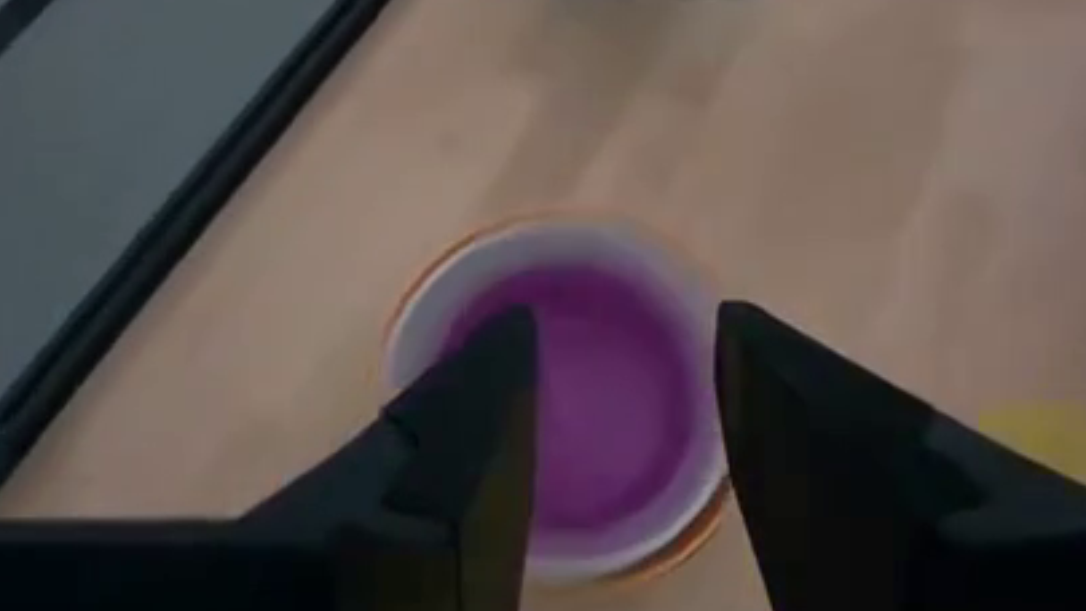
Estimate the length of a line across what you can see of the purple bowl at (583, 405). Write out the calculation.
Real span ≈ 15.3 cm
Edges: (475, 240), (691, 523)
Span in the image = √((691 − 475)² + (523 − 240)²) = 356 px
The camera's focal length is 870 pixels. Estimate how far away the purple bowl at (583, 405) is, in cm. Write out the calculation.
Depth = focal length × real span / span in the image = 870 × 15.3 / 356 = 37.4 cm
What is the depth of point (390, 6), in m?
0.57
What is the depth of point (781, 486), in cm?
8.5
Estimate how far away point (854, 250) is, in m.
0.48
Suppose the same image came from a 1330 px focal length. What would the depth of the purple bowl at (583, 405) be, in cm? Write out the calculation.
Depth = focal length × real span / span in the image = 1330 × 15.3 / 356 = 57.2 cm
